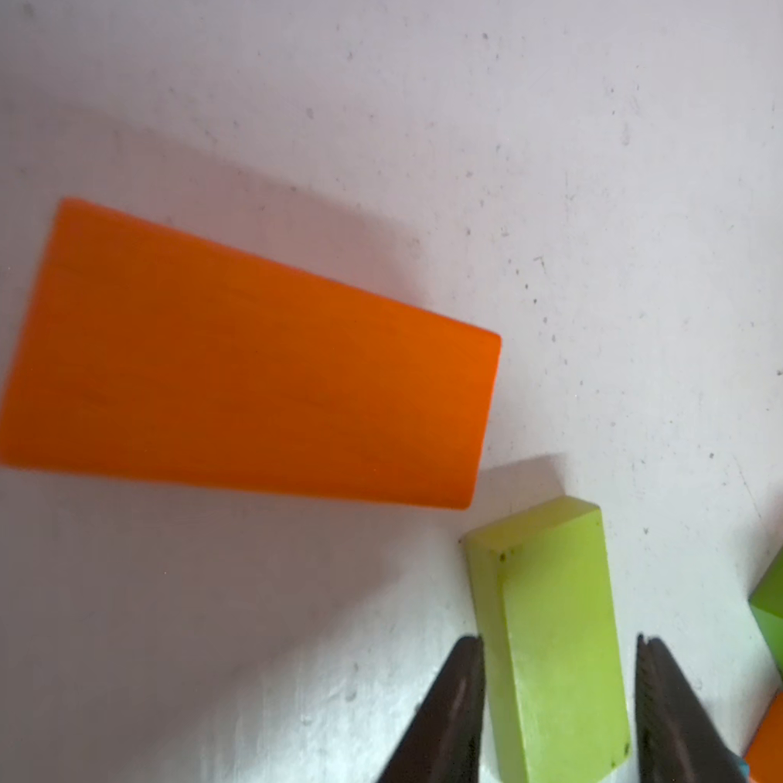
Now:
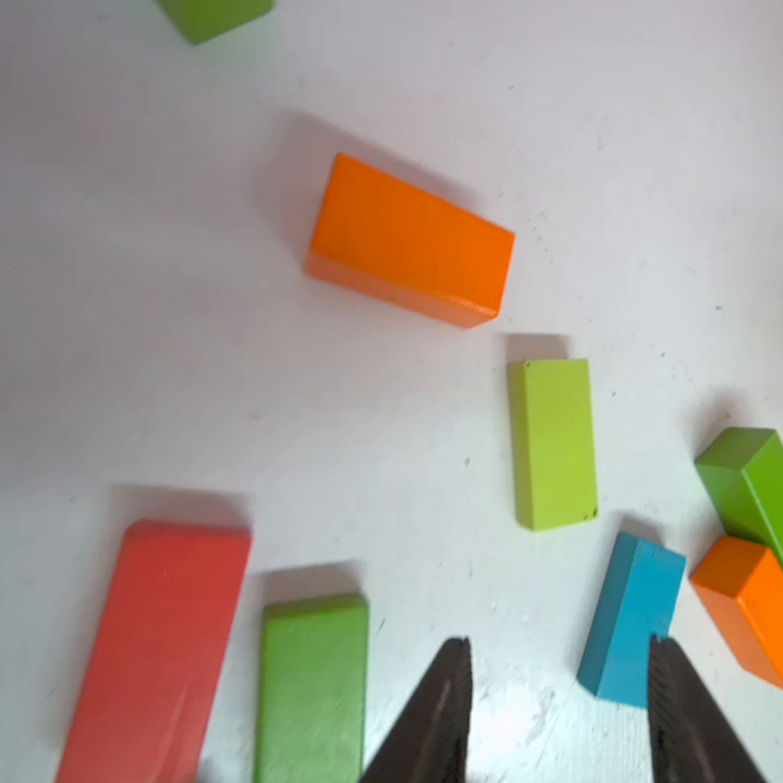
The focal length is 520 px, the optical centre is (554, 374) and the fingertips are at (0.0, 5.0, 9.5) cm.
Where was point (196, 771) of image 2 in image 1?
out of view
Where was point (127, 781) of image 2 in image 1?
out of view
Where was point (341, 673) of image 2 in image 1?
out of view
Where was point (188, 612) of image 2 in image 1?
out of view
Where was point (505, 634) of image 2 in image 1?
out of view
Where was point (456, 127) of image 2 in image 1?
[381, 114]
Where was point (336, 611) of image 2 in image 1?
out of view
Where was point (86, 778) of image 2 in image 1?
out of view
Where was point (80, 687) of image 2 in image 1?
out of view
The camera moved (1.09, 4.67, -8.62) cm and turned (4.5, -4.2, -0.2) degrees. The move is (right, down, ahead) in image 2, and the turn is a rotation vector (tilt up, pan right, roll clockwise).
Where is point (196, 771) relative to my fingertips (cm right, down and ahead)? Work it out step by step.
In image 1: out of view, so can't triangulate
Depth ≈ 13.9 cm
Right of the camera ≈ -9.6 cm
Down from the camera ≈ 10.0 cm
From the fingertips = (right, down, depth) − fingertips = (-9.6, 10.0, 13.9) − (0.0, 5.0, 9.5) = (-9.6, 5.0, 4.4) cm
Would closing now pinch that exact spot? no
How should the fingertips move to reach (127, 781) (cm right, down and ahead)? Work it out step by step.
In image 1: out of view, so can't triangulate
Depth ≈ 13.2 cm
Right of the camera ≈ -10.9 cm
Down from the camera ≈ 9.7 cm
From the fingertips = (right, down, depth) − fingertips = (-10.9, 9.7, 13.2) − (0.0, 5.0, 9.5) = (-10.9, 4.7, 3.7) cm
Would closing now pinch that exact spot? no
